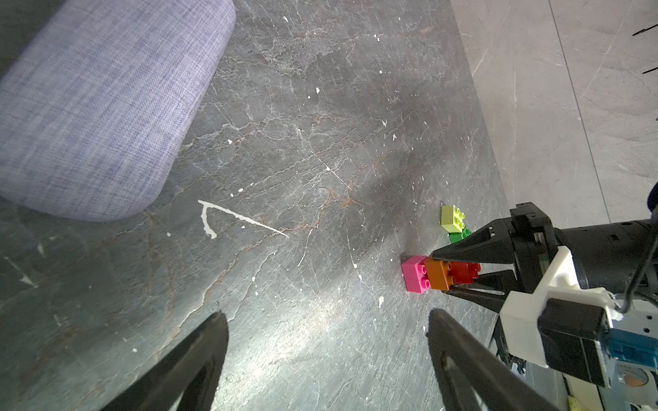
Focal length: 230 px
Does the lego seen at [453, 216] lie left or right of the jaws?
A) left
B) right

B

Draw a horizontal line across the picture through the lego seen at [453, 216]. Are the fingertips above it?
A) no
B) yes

A

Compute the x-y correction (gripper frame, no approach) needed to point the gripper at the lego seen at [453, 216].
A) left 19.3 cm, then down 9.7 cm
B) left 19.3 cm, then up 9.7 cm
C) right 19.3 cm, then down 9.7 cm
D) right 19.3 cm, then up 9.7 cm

C

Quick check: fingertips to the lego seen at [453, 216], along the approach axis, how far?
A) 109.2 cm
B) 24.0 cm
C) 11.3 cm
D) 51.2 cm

B

